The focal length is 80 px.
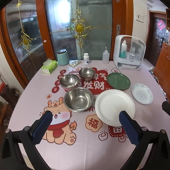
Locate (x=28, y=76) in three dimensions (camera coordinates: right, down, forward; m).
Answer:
(-0.957, -0.145, 1.110)

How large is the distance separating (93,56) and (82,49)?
0.138m

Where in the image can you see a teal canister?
(62, 57)

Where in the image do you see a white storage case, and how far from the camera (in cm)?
(130, 52), 56.2 cm

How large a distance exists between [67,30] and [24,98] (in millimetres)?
689

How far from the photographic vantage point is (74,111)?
0.363m

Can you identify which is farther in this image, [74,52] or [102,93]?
[74,52]

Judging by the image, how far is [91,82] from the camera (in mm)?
552

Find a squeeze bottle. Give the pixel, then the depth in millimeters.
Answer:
[105, 57], 680 millimeters

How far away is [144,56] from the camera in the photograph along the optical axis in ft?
8.172

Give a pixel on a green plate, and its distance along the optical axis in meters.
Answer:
(118, 80), 0.544 meters

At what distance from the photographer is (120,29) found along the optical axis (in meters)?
0.551

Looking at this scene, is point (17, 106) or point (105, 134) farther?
point (17, 106)

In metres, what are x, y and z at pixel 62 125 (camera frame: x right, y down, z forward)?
(-0.112, 0.199, 0.347)

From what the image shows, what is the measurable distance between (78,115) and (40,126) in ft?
1.092

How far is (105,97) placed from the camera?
0.453 metres

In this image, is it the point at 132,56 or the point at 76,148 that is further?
the point at 132,56

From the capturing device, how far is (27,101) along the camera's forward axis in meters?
0.460

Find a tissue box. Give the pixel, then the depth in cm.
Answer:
(49,66), 64.9 cm

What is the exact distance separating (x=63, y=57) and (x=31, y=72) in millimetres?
738

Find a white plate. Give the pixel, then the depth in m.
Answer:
[114, 106], 0.406 m

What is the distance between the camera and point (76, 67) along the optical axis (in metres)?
0.706

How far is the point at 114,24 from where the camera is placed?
0.528m
